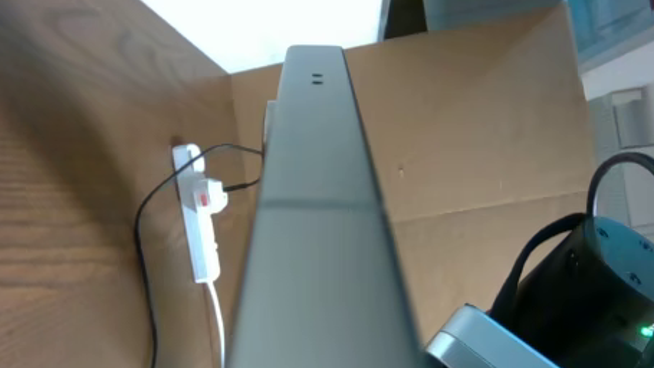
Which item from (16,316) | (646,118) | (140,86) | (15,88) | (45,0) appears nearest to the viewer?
(16,316)

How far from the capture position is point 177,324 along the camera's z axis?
58.9 cm

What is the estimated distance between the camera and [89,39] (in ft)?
1.623

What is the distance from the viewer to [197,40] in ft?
2.803

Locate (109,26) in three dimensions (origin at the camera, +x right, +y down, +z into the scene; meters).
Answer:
(-0.258, -0.187, 0.546)

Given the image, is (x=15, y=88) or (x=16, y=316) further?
(x=15, y=88)

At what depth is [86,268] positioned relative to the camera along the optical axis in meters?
0.416

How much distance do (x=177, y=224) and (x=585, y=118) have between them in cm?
87.7

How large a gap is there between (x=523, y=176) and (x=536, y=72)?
225 millimetres

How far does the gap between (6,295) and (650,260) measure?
1.282 ft

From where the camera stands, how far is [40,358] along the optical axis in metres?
0.338

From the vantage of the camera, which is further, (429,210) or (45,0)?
(429,210)

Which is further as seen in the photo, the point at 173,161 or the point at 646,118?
the point at 646,118

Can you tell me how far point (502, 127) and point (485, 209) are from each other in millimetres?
183

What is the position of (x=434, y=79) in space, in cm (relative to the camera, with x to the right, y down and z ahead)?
(23.8, -23.1, 105.5)

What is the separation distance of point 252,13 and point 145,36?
207mm

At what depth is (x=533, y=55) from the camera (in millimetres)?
1035

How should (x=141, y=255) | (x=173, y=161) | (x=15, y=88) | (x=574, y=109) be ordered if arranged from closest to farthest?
(x=15, y=88), (x=141, y=255), (x=173, y=161), (x=574, y=109)

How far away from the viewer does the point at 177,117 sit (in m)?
0.719

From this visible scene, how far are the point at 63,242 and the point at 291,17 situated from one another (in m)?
0.598

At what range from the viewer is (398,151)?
1.063m

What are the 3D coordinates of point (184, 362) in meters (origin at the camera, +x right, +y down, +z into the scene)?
(-0.185, 0.232, 0.589)

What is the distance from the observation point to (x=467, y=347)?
143 mm
